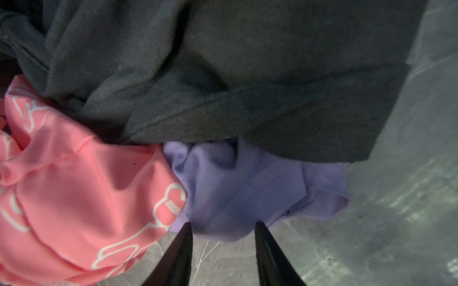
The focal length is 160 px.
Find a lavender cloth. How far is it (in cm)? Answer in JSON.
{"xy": [245, 186], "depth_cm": 9.3}
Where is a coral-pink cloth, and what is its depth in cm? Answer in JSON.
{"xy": [93, 199], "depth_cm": 8.0}
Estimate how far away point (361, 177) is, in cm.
9.8
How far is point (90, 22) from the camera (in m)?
0.09
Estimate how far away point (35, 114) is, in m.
0.10
